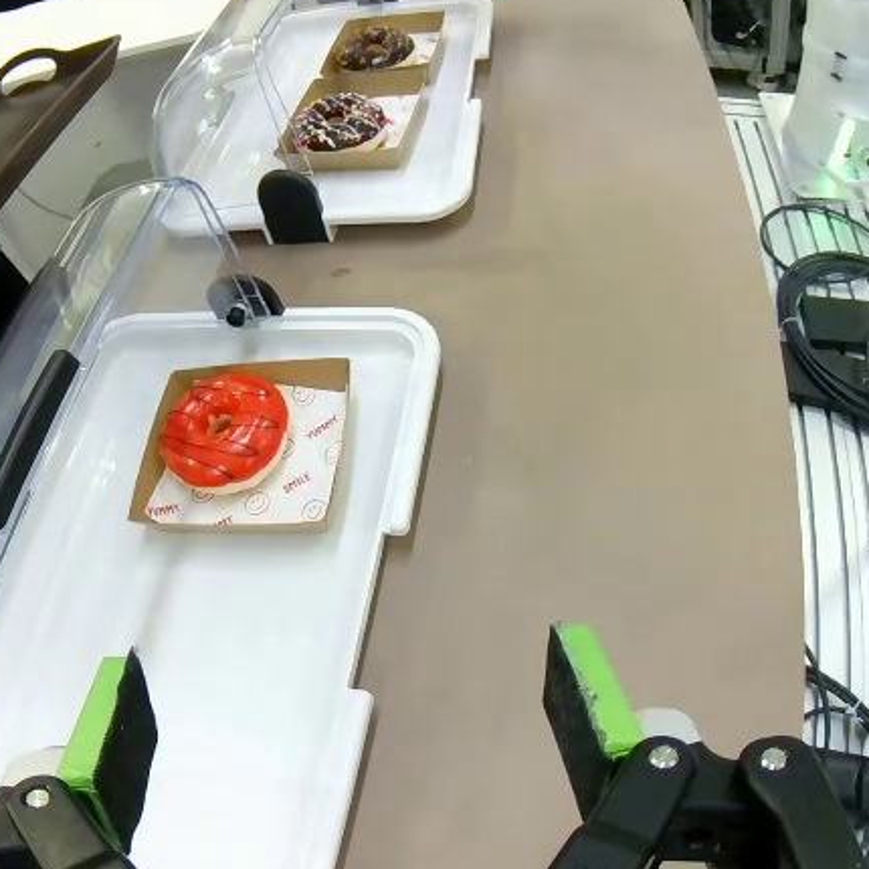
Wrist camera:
How wide is the red-iced donut at column 223, row 433, so I know how far to open the claw? Report lengths in cm.
Approximately 8.7 cm.
how far between the white display tray at column 245, row 623 and the red-iced donut at column 223, row 433
Report lengths in cm.
Approximately 13.1 cm.
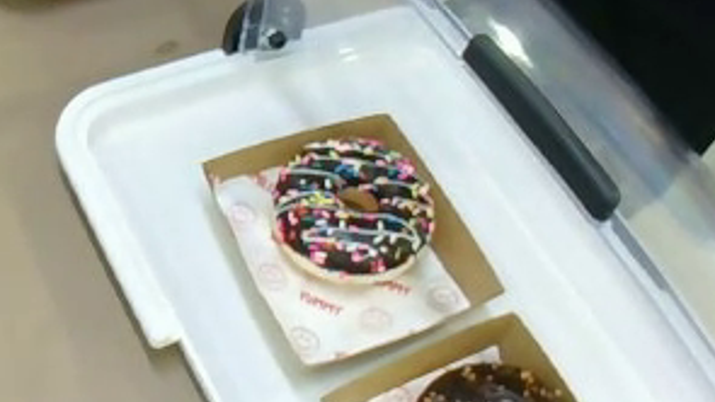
How wide is the sprinkled chocolate donut at column 350, row 197, so I know how far to open the claw? Report lengths in cm.
Approximately 9.1 cm.
